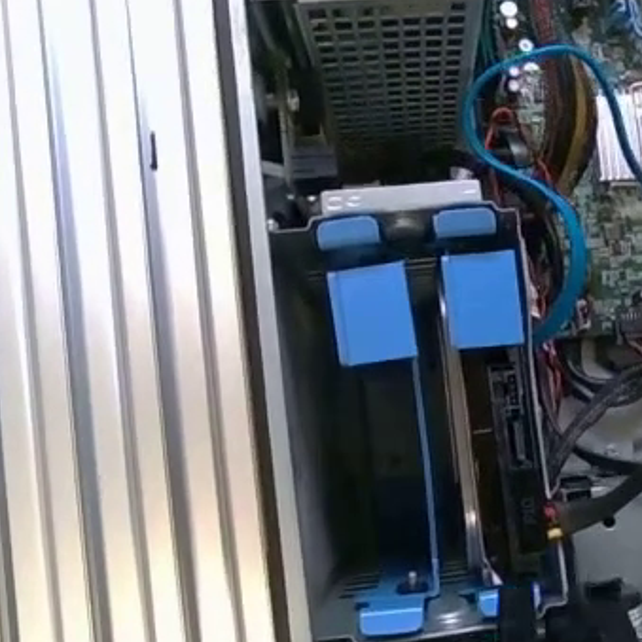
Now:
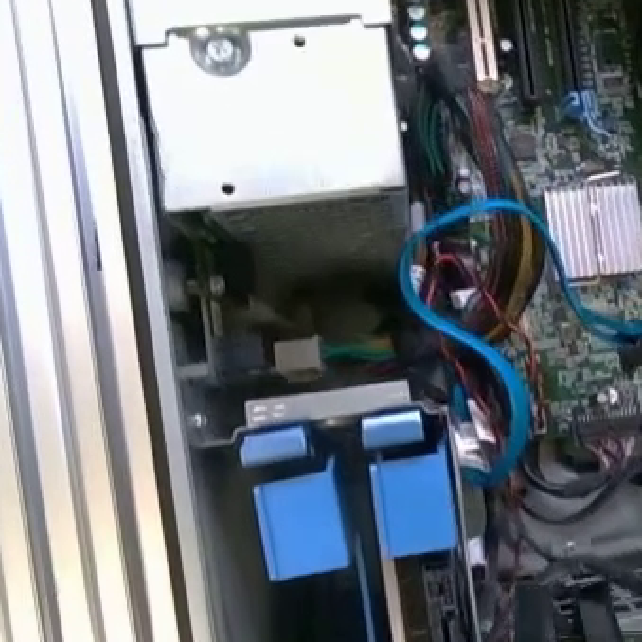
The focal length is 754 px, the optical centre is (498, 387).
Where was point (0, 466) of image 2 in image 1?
[51, 351]
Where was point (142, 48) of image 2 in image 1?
out of view
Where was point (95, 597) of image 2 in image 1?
[138, 484]
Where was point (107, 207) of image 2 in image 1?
[165, 107]
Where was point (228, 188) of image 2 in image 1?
out of view
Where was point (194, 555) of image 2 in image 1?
[270, 325]
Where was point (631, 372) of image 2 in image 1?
out of view
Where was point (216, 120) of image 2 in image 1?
out of view
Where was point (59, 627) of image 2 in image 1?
[101, 513]
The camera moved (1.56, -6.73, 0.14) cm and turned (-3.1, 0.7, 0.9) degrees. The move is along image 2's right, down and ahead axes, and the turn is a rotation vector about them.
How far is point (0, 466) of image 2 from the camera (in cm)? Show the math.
Match in image 1: (51, 351)
Lens distortion: too large to triangulate
Estimated depth ≈ 33.5 cm
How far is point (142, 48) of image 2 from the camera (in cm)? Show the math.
Match in image 1: out of view, so can't triangulate
Estimated depth ≈ 18.6 cm
